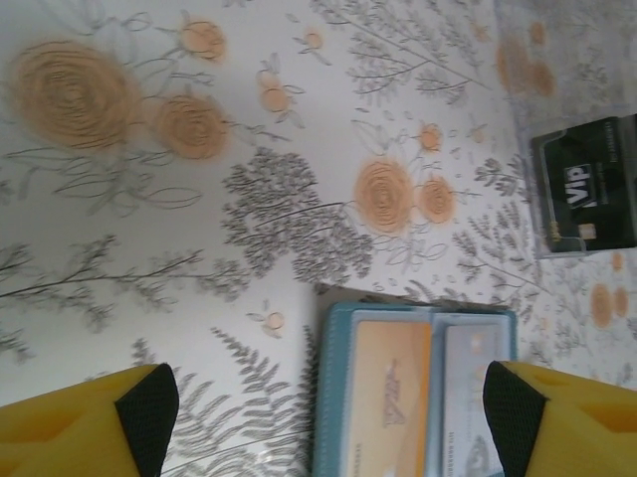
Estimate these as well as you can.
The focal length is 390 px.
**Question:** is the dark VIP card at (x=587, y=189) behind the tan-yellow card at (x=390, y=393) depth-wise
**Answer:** yep

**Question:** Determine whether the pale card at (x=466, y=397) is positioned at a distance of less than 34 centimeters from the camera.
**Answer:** yep

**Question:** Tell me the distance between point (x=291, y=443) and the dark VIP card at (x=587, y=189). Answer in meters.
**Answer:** 0.257 meters

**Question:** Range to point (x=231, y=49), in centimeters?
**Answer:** 17.2 centimeters

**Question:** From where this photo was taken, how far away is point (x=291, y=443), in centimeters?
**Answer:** 17.4 centimeters

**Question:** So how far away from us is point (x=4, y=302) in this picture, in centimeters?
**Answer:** 12.4 centimeters

